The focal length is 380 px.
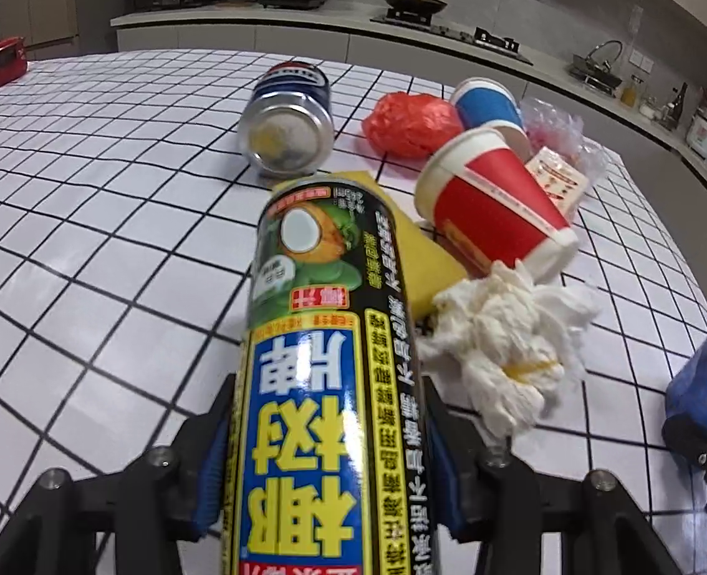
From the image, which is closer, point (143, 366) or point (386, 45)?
point (143, 366)

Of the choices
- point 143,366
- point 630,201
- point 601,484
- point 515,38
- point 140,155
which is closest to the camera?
point 601,484

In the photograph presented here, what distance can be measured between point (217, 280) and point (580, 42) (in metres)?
2.270

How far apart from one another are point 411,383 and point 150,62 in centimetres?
61.5

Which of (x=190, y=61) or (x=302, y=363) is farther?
(x=190, y=61)

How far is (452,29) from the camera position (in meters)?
1.559

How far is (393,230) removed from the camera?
125 millimetres

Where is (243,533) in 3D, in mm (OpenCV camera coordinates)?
(-21, 50, 63)

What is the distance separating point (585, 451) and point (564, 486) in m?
0.098

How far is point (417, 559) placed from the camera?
62 millimetres

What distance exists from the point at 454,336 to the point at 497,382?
27mm

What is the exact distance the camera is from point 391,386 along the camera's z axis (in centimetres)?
8.4

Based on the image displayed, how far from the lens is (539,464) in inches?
5.38

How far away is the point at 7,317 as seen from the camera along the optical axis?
0.138m

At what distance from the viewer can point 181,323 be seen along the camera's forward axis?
0.159 m

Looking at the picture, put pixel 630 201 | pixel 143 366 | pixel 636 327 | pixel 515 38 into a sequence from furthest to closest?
pixel 515 38
pixel 630 201
pixel 636 327
pixel 143 366

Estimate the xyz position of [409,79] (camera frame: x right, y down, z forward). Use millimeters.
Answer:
(84, -296, 485)

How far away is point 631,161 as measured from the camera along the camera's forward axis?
1.374 metres

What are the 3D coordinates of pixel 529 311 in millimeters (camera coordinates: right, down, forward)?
(72, 10, 144)

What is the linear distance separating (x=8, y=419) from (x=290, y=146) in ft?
0.707

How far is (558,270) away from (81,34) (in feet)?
7.464

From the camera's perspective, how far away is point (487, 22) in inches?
61.98

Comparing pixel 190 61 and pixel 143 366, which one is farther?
pixel 190 61
